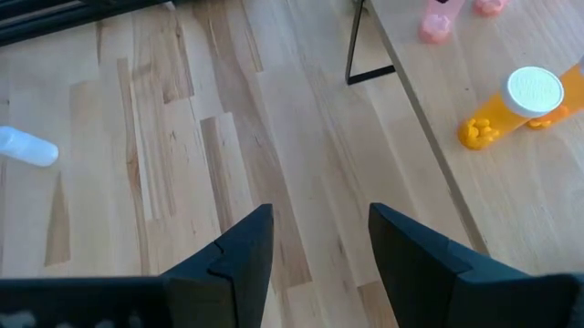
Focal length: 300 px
<question>Comparing closeness to the camera, which of these claims is a mistake: the pink white-capped bottle seen at x=436, y=25 is nearer or the white cap seen at x=532, y=87 is nearer?
a. the white cap is nearer b. the pink white-capped bottle is nearer</question>
<answer>b. the pink white-capped bottle is nearer</answer>
<question>Would taping a card over the left half of the image leave the pink white-capped bottle seen at x=436, y=25 mostly uncovered?
a. yes b. no</question>
<answer>a. yes</answer>
<question>In a top-to-bottom list of what's in the photo, would the pink white-capped bottle seen at x=436, y=25 be placed ahead of the white cap seen at x=532, y=87?
a. no b. yes</question>
<answer>b. yes</answer>
<question>If objects in the photo were listed from top to bottom, which of the pink white-capped bottle seen at x=436, y=25 or the white cap seen at x=532, y=87 would come later?
a. the white cap b. the pink white-capped bottle</question>
<answer>a. the white cap</answer>
<question>Towing the white cap seen at x=532, y=87 and the pink white-capped bottle seen at x=436, y=25 away from the lens together, is the pink white-capped bottle seen at x=436, y=25 the trailing one?
a. yes b. no</question>
<answer>b. no</answer>
